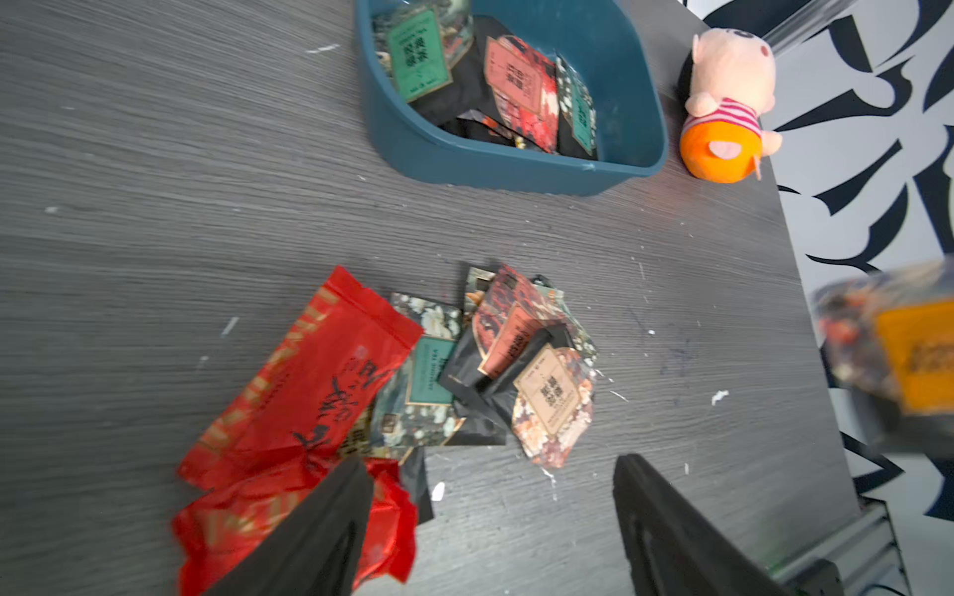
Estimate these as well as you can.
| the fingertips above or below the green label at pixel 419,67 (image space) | Below |
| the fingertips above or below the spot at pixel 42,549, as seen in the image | Above |
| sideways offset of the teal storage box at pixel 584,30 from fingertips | Right by 0.092 metres |
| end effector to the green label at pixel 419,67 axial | 0.177 metres |
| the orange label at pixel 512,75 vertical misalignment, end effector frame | Up by 0.107 metres |
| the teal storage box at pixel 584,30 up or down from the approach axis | Up |
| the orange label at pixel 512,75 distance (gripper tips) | 0.237 metres |
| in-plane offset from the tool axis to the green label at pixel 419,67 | Left by 0.039 metres / up by 0.109 metres |
